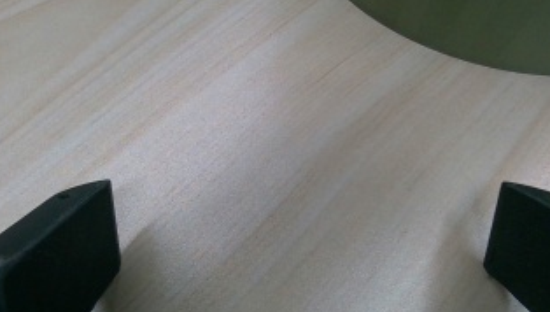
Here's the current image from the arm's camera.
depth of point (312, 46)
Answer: 13.1 cm
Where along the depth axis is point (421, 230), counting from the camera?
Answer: 10.1 cm
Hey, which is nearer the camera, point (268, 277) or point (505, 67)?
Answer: point (268, 277)
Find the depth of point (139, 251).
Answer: 9.7 cm
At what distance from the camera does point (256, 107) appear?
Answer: 11.9 cm
